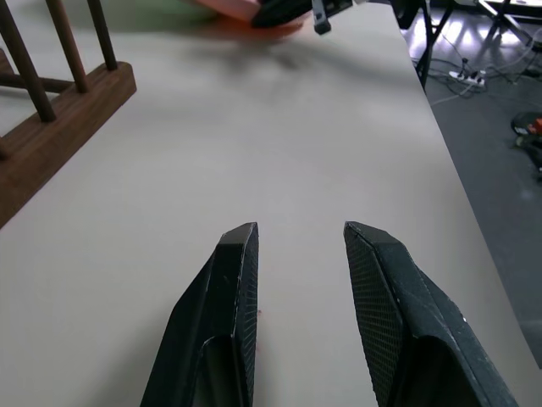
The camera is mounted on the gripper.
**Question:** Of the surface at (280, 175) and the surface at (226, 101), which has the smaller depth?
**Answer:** surface at (280, 175)

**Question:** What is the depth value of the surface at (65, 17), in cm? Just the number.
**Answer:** 18.7

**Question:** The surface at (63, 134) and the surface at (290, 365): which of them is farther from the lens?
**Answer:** surface at (63, 134)

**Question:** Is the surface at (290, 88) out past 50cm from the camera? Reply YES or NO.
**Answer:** NO.

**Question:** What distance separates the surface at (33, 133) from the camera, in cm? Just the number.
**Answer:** 18.1

